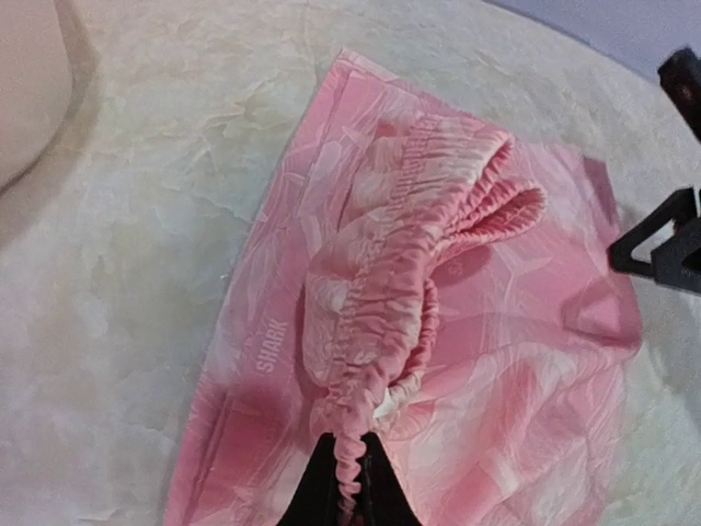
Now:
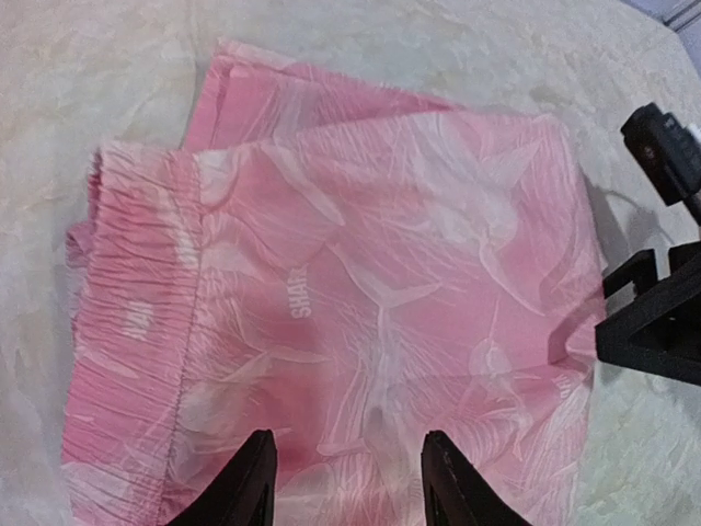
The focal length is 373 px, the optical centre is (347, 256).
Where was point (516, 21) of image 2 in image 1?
[551, 80]
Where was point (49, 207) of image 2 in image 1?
[166, 142]
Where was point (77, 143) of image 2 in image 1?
[200, 99]
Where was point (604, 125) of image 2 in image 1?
[619, 169]
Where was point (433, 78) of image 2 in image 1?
[488, 111]
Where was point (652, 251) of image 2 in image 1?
moved
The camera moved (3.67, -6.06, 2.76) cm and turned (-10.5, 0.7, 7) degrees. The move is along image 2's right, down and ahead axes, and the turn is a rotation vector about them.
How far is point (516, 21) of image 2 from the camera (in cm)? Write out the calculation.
Same point in image 1: (551, 80)
Lens distortion: too large to triangulate
Estimated depth ≈ 24.2 cm
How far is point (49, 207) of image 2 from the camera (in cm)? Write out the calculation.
Same point in image 1: (166, 142)
Lens distortion: too large to triangulate
Estimated depth ≈ 14.7 cm
